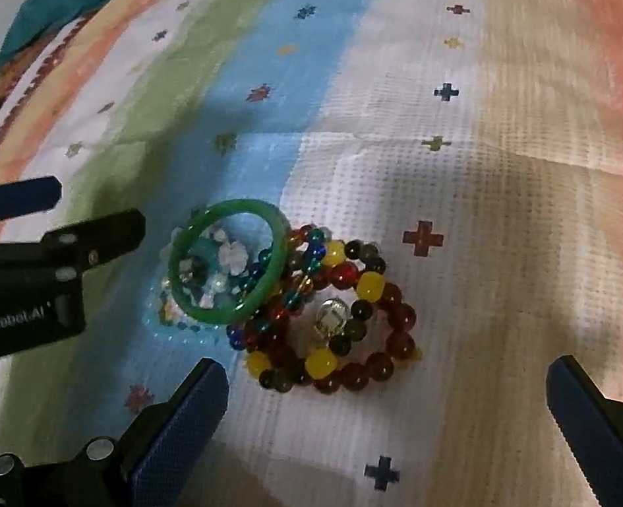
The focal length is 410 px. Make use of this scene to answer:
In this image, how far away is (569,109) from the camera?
0.679 feet

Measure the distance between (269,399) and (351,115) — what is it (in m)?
0.177

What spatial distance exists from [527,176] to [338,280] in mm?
116

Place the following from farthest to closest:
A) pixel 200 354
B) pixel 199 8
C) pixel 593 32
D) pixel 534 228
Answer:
pixel 199 8, pixel 593 32, pixel 200 354, pixel 534 228

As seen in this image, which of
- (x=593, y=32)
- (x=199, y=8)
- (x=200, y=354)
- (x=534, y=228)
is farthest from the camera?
(x=199, y=8)

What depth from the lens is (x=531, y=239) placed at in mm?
179

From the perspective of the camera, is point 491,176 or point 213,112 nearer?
point 491,176

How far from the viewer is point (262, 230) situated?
0.765ft

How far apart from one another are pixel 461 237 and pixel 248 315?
0.376 ft

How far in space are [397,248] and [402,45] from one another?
0.574ft

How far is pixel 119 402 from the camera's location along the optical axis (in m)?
0.214

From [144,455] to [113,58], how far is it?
494 mm

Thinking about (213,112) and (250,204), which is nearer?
(250,204)

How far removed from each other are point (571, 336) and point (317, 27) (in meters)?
0.311

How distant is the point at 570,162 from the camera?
0.190m

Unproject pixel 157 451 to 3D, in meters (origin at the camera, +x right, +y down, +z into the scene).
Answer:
(-0.036, 0.042, 0.077)

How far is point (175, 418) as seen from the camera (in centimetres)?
8.7

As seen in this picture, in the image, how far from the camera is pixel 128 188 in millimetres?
290

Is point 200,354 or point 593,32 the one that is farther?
point 593,32

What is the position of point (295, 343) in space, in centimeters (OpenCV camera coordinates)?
(-0.9, 4.4, 19.6)

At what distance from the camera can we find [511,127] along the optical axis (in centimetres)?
21.3

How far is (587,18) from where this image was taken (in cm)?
24.5

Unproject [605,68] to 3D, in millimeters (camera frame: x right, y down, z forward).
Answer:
(206, -139, 215)
